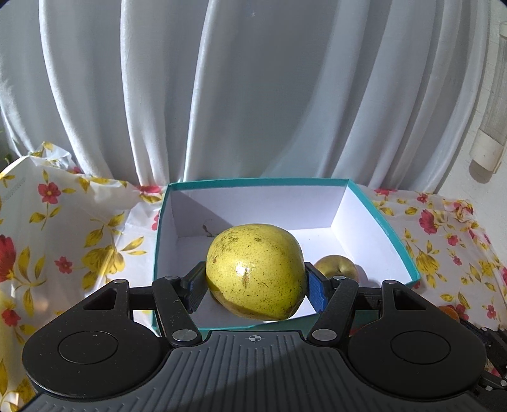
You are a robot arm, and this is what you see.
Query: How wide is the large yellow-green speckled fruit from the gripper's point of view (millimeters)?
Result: 54mm
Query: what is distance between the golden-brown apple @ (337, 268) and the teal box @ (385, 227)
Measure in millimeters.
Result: 88mm
